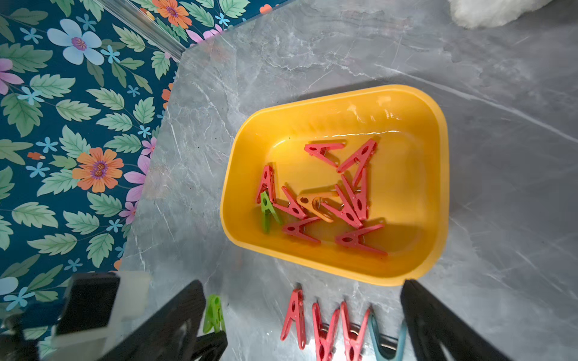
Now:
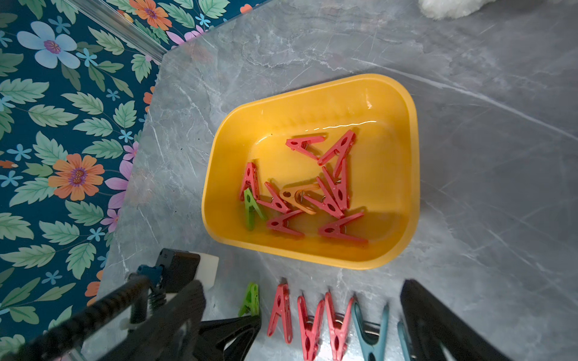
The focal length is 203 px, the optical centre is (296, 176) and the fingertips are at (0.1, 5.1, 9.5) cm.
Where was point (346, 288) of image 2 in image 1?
[363, 298]
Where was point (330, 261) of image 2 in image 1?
[346, 273]
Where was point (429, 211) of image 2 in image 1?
[452, 227]
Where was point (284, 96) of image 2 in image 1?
[306, 102]
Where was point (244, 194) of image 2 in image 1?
[260, 197]
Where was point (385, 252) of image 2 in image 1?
[408, 269]
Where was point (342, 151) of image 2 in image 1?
[362, 160]
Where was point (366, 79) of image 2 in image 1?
[393, 90]
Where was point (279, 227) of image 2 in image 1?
[295, 233]
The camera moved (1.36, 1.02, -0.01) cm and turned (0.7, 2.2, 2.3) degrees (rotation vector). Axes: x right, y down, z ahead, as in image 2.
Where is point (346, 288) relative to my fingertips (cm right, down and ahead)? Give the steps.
Same point in image 1: (363, 298)
Lens distortion: small, but non-square pixels can throw off triangulation
Depth ≈ 22.1 cm
Right of the camera ≈ 5.5 cm
Down from the camera ≈ 11.4 cm
Offset = (right, down, depth) - fingertips = (5.5, 11.4, 22.1) - (0.1, 5.1, 9.5) = (5.4, 6.3, 12.6) cm
Would closing now pinch that exact spot? no
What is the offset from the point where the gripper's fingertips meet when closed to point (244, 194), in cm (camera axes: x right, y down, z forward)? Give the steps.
Same point in image 1: (260, 197)
Lens distortion: small
Corrected for the turn = (260, 197) rotated by (-0.7, -2.2, -2.3) degrees = (253, 201)
Disparity in x = 253 - 244 = 9 px, too small to triangulate
Depth ≈ 29.5 cm
Right of the camera = (x - centre x) * depth / focal length = (244 - 296) * 29.5 / 203 = -7.6 cm
Down from the camera = (y - centre y) * depth / focal length = (194 - 176) * 29.5 / 203 = 2.6 cm
Offset = (right, down, depth) - fingertips = (-7.6, 2.6, 29.5) - (0.1, 5.1, 9.5) = (-7.7, -2.5, 20.0) cm
Would closing now pinch that exact spot? no
